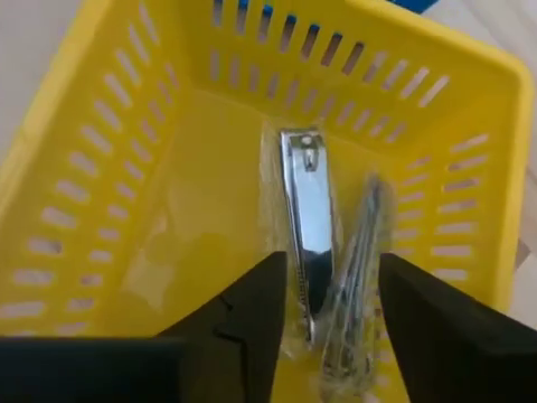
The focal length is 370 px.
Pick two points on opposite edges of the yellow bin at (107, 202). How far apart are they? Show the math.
Physical size ≈ 12.1 cm
Edge pixels: (0, 168), (525, 168)
Size in the image = 525 − 0 = 525 px
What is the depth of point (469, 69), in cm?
10.5
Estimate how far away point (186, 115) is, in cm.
13.5
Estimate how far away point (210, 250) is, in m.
0.128
